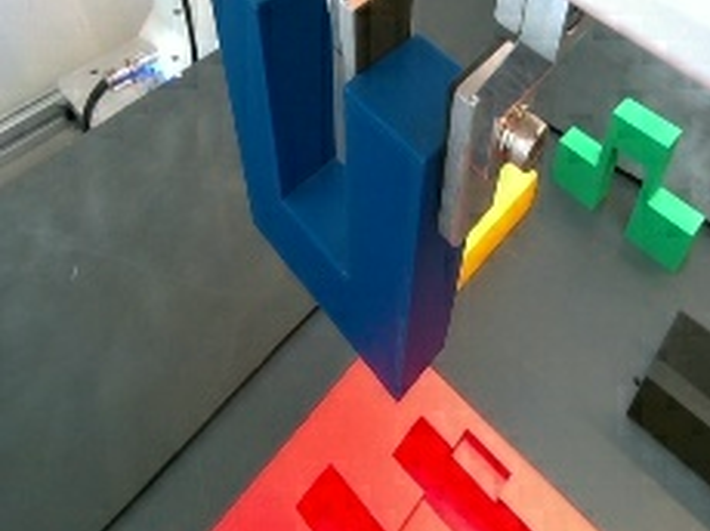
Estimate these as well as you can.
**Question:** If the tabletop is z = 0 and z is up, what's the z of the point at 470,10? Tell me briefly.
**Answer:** Its height is 9.2 centimeters.

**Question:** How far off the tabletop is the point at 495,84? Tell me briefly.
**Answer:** Its height is 32.8 centimeters.

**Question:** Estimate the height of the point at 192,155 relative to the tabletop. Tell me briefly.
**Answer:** It's 12.2 centimeters up.

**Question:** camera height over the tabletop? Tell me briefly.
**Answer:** The camera is at 39.2 centimeters.

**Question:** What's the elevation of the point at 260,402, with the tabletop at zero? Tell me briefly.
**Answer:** Its height is 0.0 centimeters.

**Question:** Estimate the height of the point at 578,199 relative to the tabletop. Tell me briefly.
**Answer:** Its height is 0.0 centimeters.

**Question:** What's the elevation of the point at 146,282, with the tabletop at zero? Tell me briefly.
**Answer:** Its height is 8.4 centimeters.

